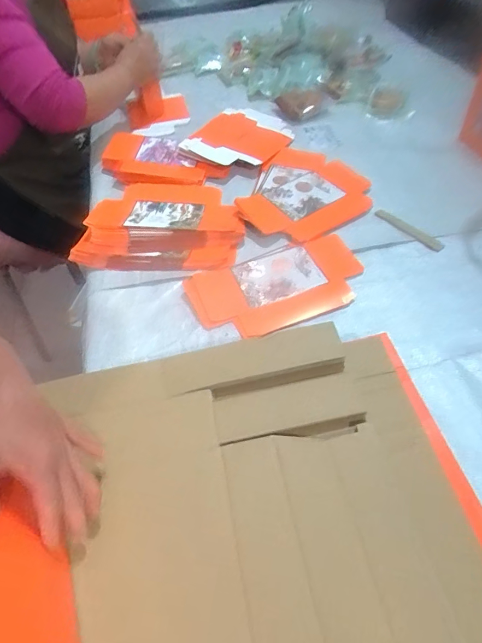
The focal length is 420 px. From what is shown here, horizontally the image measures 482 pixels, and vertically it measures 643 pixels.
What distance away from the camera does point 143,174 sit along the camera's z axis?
821 millimetres

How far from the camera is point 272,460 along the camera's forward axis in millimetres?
405

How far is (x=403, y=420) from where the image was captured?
0.420 m

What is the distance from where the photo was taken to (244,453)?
16.09 inches

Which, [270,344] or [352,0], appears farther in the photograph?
[352,0]

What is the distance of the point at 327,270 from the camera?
0.648 meters

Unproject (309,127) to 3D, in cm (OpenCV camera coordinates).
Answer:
(16.0, -45.6, 97.9)

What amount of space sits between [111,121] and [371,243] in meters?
0.788

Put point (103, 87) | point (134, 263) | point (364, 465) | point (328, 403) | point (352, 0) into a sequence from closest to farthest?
point (364, 465) < point (328, 403) < point (134, 263) < point (103, 87) < point (352, 0)

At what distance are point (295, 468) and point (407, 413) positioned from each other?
130mm

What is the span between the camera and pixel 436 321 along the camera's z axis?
0.575 m

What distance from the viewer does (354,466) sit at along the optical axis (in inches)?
15.52

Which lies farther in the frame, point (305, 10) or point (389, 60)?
point (305, 10)

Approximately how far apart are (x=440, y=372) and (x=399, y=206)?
45.0 cm

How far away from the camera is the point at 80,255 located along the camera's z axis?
0.678m

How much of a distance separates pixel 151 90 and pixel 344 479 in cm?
104.5

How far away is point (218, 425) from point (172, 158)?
0.645m

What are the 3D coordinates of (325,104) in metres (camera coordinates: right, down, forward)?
(0.206, -0.528, 1.014)

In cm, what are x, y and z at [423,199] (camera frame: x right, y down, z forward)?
(35.7, -23.9, 81.3)

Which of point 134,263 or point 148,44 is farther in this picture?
point 148,44

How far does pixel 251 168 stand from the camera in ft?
2.755

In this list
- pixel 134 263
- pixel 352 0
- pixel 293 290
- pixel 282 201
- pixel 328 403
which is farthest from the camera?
pixel 352 0

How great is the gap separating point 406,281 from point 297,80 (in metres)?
0.713
